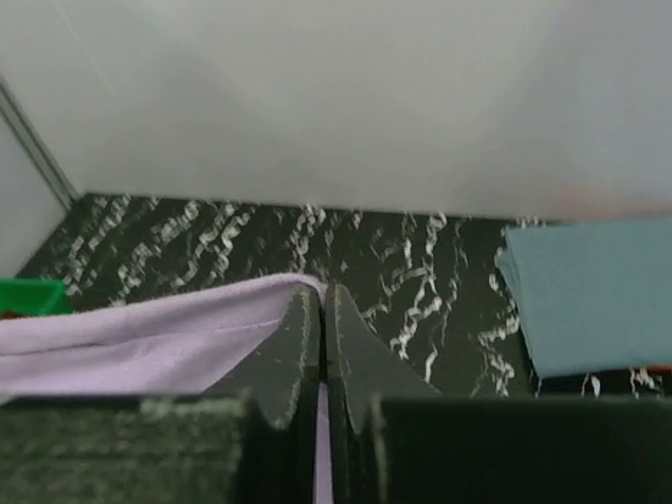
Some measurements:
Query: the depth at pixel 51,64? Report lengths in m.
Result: 0.900
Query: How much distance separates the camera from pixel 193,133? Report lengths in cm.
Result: 93.7
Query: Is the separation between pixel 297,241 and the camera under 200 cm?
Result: yes
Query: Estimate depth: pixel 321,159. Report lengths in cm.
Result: 90.6
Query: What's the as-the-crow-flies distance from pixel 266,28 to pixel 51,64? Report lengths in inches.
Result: 15.9
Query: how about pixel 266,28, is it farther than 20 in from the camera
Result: yes
